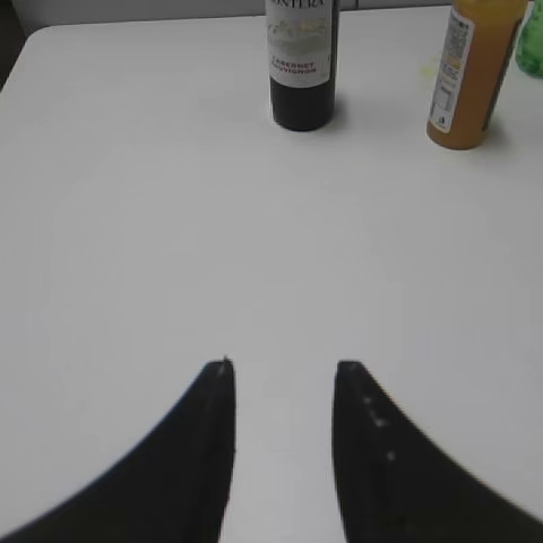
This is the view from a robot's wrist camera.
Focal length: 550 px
In the camera image, which side of the dark wine bottle at (301, 25) is the hand on: right or left? Left.
Is the dark wine bottle at (301, 25) positioned on the right or on the left of the juice bottle at (482, 25), as seen in the image? Left.
Does a forward move of 22 in leave the gripper's fingertips short of the juice bottle at (482, 25)? Return a boolean. False
